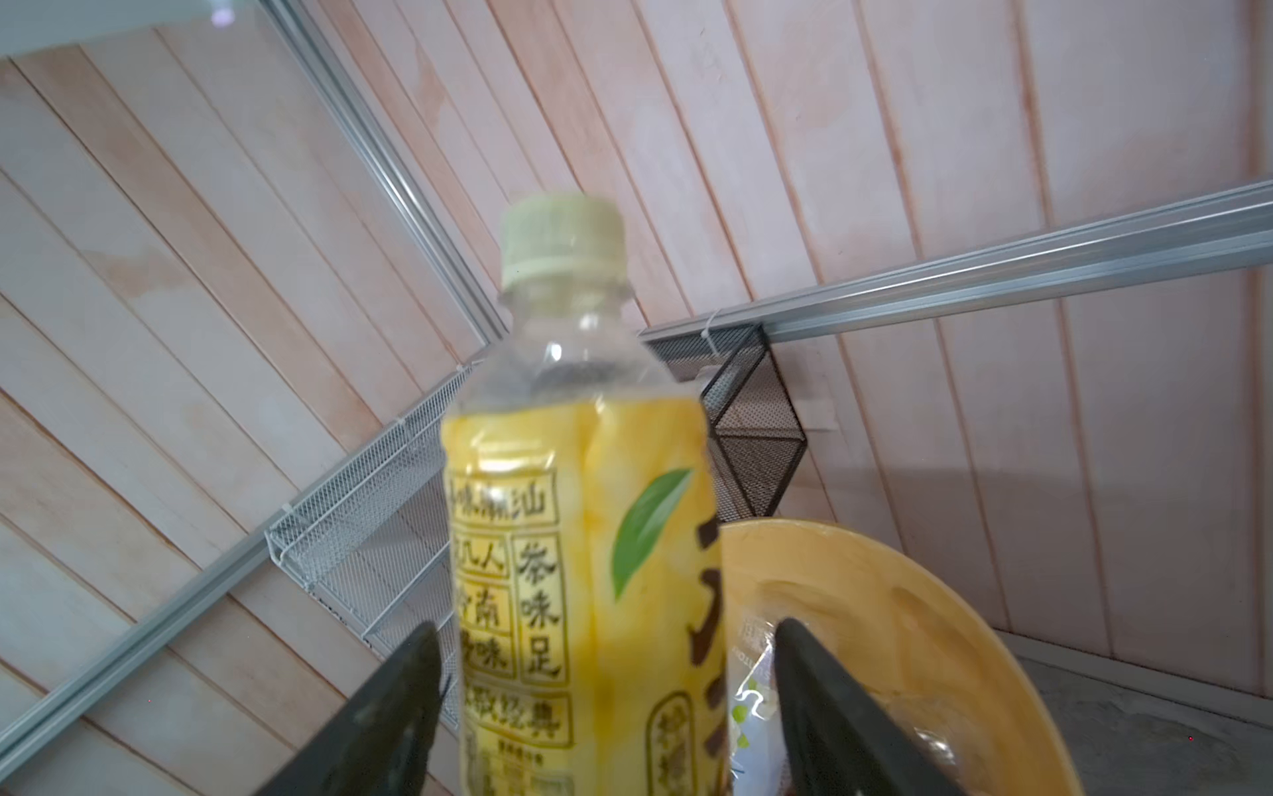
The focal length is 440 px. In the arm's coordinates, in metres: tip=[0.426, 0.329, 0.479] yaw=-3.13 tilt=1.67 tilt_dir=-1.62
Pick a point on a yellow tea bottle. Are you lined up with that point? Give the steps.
Yellow tea bottle: pixel (585, 667)
Where the gripper would land, going straight down: (599, 644)
Gap right in the picture ≈ 0.008 m, ignoring height (the point only appears left of the landing spot because of the viewpoint)
Gap up in the picture ≈ -0.020 m
Picture right, in the arm's axes = (cos(yaw), sin(yaw)) = (cos(-3.13), sin(-3.13)) = (-1.000, -0.012)
Picture up, in the arm's axes = (-sin(yaw), cos(yaw)) = (0.012, -1.000)
Move = gap right × picture right + gap up × picture up = 0.008 × (-1.000, -0.012) + (-0.020) × (0.012, -1.000) = (-0.008, 0.020) m
New position = tip + move = (0.426, 0.329) + (-0.008, 0.020) = (0.418, 0.349) m
Distance to move = √((-0.008)² + 0.020²) = 0.022 m
Lined up (within 0.02 m)? 0.022 ≥ 0.02, so no
